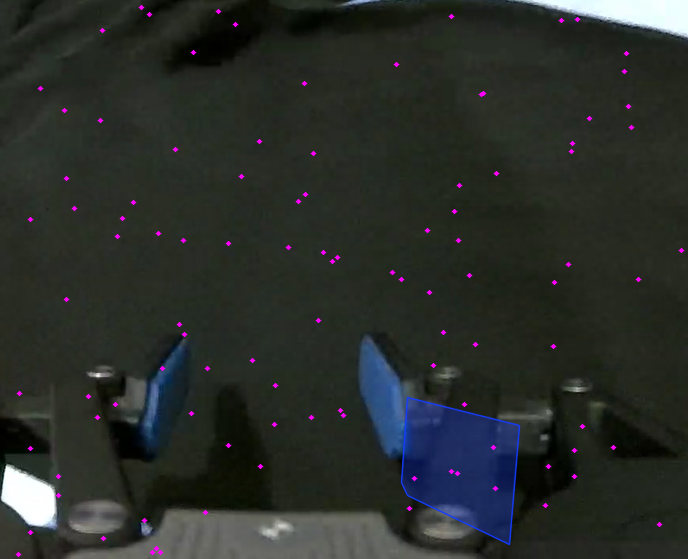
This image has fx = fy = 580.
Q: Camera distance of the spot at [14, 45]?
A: 430 mm
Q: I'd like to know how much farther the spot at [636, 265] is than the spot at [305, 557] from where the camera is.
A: 173 mm
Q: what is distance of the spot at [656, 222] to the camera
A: 231 mm
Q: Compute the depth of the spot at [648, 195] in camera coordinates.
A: 237 mm
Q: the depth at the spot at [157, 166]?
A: 336 mm
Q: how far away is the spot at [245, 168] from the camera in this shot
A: 316 mm
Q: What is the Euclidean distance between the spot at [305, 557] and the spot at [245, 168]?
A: 280 mm
